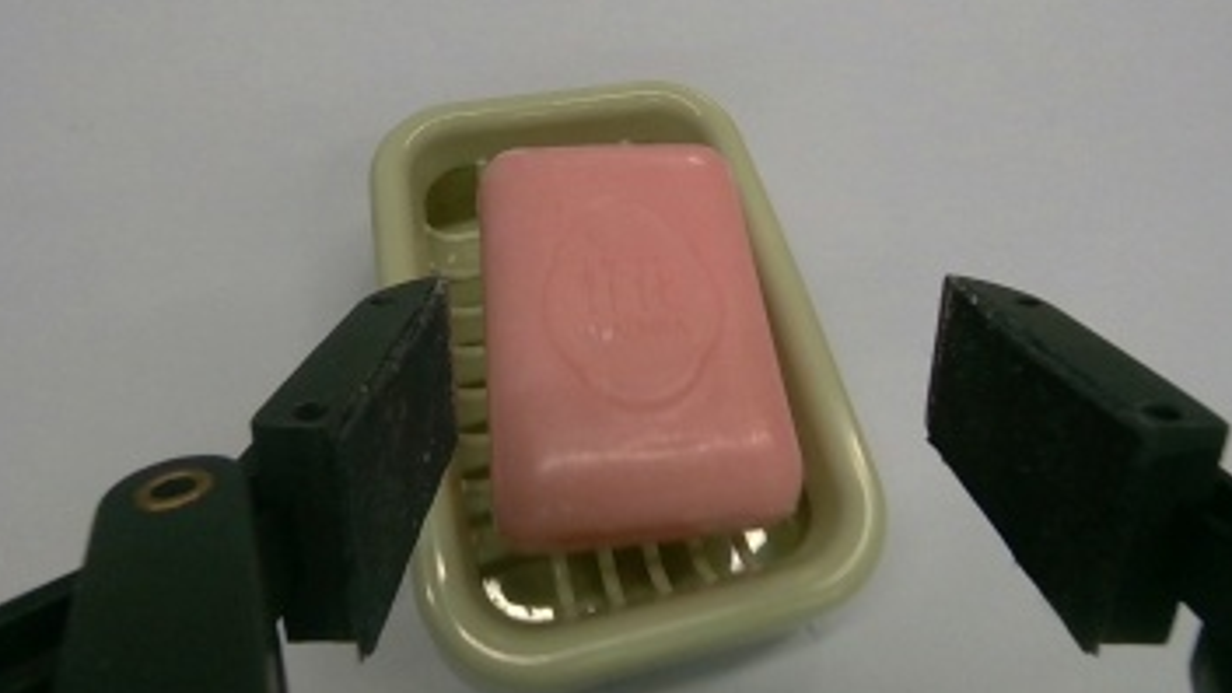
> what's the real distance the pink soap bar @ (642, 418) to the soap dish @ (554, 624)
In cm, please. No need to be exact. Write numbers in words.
four centimetres
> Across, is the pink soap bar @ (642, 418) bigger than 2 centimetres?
yes
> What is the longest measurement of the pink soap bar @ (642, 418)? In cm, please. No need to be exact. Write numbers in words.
eight centimetres
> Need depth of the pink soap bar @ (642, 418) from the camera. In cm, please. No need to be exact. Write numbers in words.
thirteen centimetres
